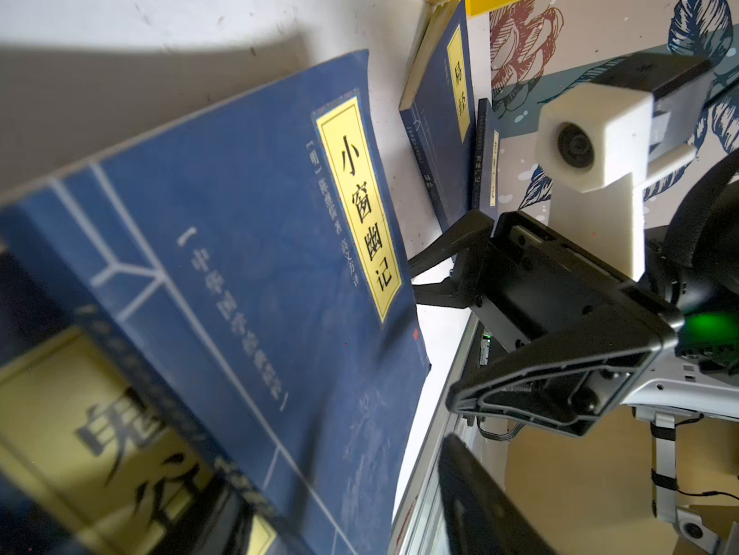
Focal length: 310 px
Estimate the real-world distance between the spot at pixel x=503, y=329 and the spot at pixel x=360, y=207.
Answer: 13.1 centimeters
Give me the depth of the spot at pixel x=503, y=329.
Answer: 20.6 centimeters
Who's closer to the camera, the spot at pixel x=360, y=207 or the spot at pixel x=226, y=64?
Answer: the spot at pixel x=226, y=64
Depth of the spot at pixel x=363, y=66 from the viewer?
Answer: 12.8 centimeters
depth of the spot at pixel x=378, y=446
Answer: 14.7 centimeters
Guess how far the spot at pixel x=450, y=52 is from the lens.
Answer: 25.7 centimeters
